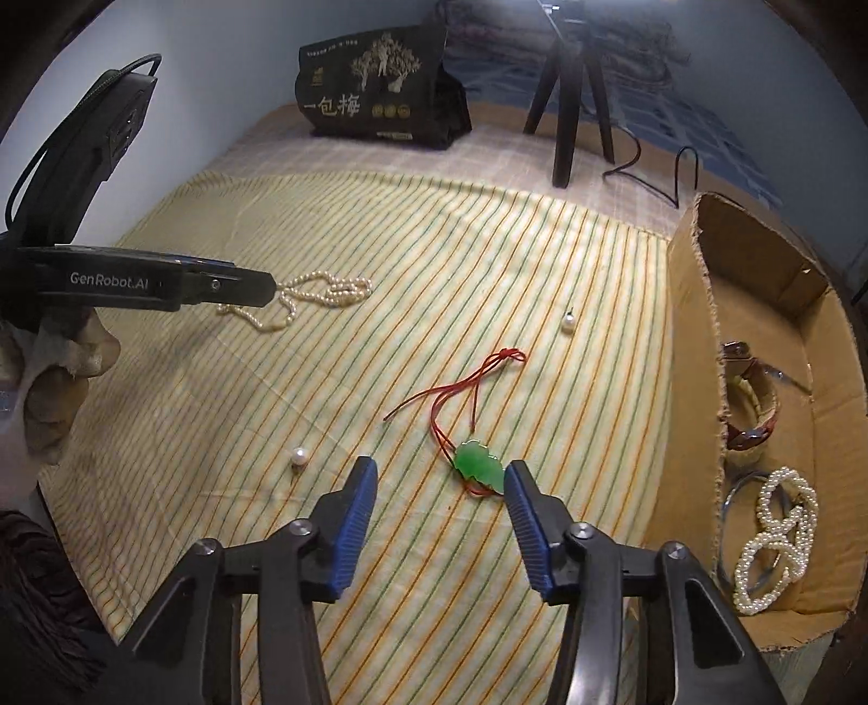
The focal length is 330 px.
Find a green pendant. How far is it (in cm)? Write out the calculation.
Position in the image: (474, 461)
Edges: (475, 480), (488, 449)
Apparent size = sqrt((488 - 475)^2 + (480 - 449)^2) = 34 px
Actual size: about 1.5 cm
Distance from the camera = focal length * actual size / apparent size = 330 * 1.5 / 34 = 14.6 cm
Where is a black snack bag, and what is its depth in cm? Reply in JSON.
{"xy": [375, 103], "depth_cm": 27.5}
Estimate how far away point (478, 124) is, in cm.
33.1
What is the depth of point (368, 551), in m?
0.136
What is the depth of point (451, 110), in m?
0.274
